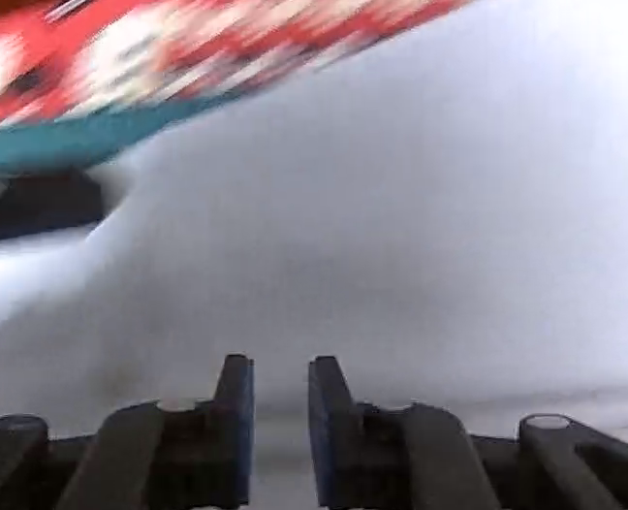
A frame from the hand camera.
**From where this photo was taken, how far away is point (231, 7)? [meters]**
0.346 m

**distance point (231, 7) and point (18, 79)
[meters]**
0.144 m

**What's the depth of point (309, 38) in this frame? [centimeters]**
31.5 cm

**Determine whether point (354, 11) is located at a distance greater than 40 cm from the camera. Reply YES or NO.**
NO

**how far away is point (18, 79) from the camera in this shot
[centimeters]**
39.5 cm

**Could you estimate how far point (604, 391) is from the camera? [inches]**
7.7 in

